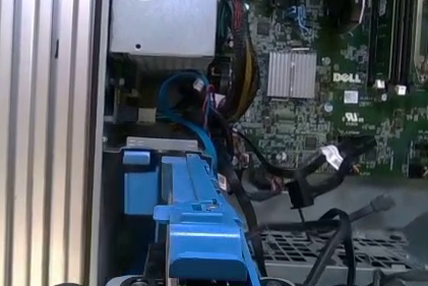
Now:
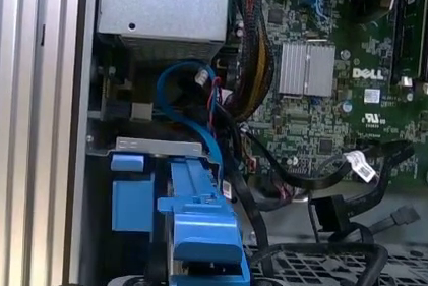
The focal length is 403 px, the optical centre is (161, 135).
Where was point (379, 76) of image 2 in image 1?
[357, 80]
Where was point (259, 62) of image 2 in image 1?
[246, 71]
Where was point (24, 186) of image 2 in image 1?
[43, 184]
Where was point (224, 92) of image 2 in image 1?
[217, 96]
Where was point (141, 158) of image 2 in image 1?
[148, 154]
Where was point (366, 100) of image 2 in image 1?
[346, 101]
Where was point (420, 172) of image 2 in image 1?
[396, 164]
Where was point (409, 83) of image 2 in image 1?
[382, 85]
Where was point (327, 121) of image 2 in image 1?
[312, 120]
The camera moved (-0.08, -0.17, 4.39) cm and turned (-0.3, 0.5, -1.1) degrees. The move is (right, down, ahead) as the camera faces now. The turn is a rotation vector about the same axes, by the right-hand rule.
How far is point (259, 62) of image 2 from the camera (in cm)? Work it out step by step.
Same point in image 1: (246, 71)
Lens distortion: small
With the camera's turn undone = (246, 71) rotated by (0.3, -0.5, 1.1) degrees = (244, 71)
Parallax in x = 244 - 259 = -15 px
Pixels from centre = 244 - 161 = 83 px
Depth = (focal length × move right - pixels from centre × move ahead) / parallax = (403 × (-0.08) - 83 × 4.39) / (-15) = (-32.24 - 364.37) / (-15) = -396.61 / (-15) = 26.4 cm
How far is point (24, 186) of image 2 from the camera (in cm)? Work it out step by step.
Same point in image 1: (43, 184)
Lens distortion: small
With the camera's turn undone = (43, 184) rotated by (0.3, -0.5, 1.1) degrees = (38, 180)
Parallax in x = 38 - 24 = 14 px
Pixels from centre = 38 - 161 = -123 px
Depth = (focal length × move right - pixels from centre × move ahead) / parallax = (403 × (-0.08) - (-123) × 4.39) / 14 = (-32.24 - (-539.97)) / 14 = 507.73 / 14 = 36.3 cm
